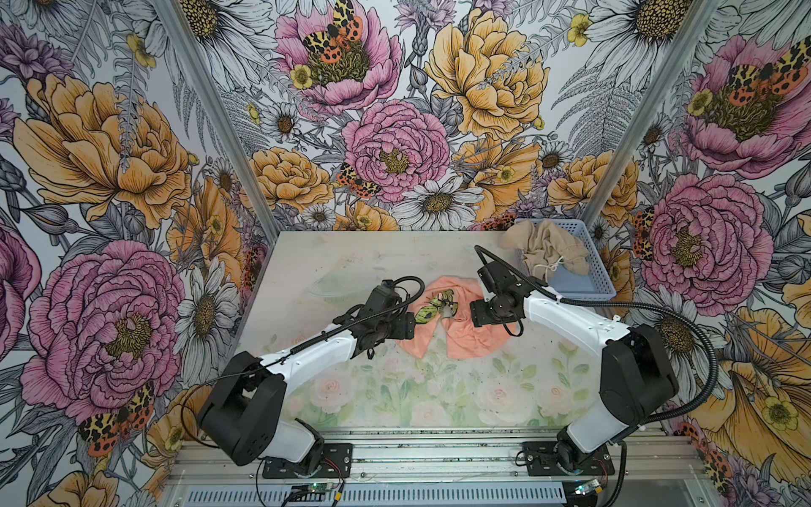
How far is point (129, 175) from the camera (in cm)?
63.6
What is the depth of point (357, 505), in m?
0.704
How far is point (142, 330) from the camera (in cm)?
66.8
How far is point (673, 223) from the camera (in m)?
0.837
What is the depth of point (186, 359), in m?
0.798
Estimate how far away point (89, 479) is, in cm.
56.0
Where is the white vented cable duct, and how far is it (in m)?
(531, 495), 0.717 m
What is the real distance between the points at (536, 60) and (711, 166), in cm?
48.2
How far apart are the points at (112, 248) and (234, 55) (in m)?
0.551
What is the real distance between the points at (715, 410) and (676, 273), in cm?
32.1
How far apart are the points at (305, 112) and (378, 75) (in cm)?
23.9
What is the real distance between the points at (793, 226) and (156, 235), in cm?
124.7
